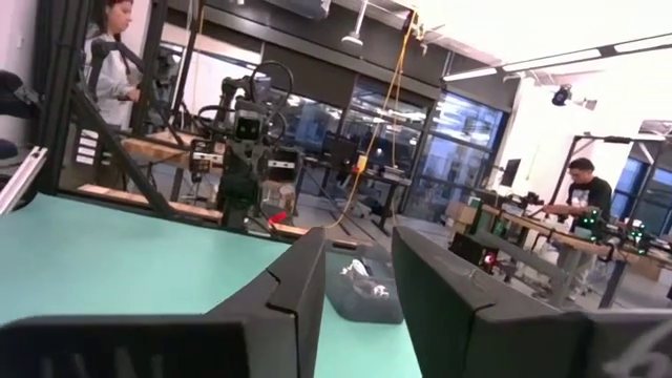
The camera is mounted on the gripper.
[request] Quick sanity check: the spot at pixel (411, 350) more than 3.3 feet out from the camera? True or false?
[reply] false
[request] Judging by depth only, is the spot at pixel (395, 209) nearer to the viewer than the spot at pixel (558, 57)? True or false?
[reply] false
[request] If I drew a straight line from the spot at pixel (608, 114) to the spot at pixel (395, 209), how long would it be (feet)?
[reply] 9.1 feet
[request] Find the depth of the spot at pixel (329, 195). I need it in feet.
[reply] 16.9 feet
